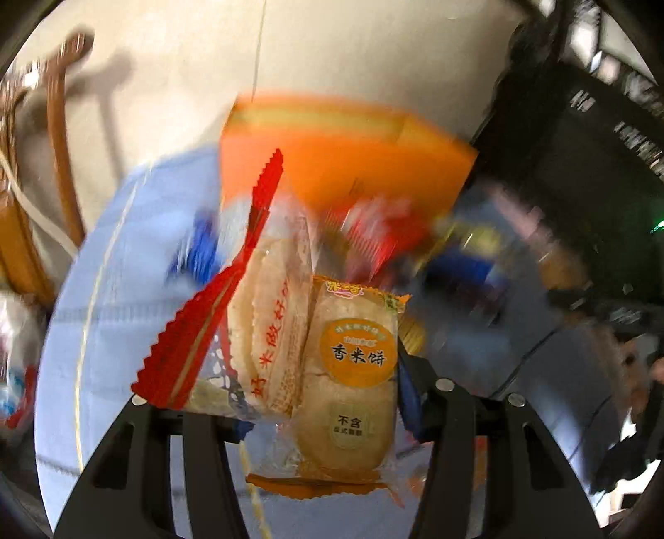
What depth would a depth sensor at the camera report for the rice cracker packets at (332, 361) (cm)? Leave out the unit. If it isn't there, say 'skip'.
9.1
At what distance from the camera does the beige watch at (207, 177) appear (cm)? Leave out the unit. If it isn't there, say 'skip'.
skip
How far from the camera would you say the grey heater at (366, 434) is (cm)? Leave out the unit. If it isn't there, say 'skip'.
skip
